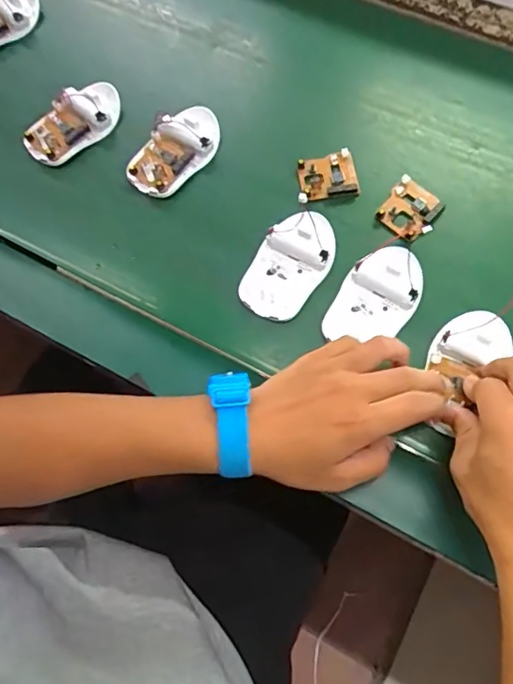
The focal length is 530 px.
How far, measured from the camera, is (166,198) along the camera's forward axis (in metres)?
0.477

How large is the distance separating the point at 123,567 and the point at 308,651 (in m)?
0.707

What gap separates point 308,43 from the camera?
527mm

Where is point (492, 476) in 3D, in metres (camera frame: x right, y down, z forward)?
(0.136, 0.077, 0.309)

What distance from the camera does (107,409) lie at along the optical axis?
0.361 meters

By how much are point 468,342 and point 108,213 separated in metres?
0.325

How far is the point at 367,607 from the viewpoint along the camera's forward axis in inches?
40.96

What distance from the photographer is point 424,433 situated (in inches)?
17.25

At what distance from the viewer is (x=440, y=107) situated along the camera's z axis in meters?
0.485

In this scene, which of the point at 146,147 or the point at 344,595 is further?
the point at 344,595

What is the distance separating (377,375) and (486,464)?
0.276 ft

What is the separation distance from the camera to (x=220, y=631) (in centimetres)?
48.3

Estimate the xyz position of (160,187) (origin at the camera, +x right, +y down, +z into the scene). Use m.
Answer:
(-0.084, -0.136, 0.468)

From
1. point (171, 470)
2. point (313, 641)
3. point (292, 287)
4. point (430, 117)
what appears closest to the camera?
point (171, 470)

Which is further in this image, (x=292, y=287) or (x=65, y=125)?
(x=65, y=125)

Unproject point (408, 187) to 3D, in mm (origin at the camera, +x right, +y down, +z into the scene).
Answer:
(132, -134, 462)

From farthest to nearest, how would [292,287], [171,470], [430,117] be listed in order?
[430,117] > [292,287] > [171,470]

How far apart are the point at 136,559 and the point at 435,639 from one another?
774 mm

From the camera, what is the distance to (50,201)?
485 mm

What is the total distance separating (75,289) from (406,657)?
97.2 centimetres

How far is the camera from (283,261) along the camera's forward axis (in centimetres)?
44.1

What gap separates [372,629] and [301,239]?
88.6 cm

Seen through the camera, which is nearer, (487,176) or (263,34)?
(487,176)
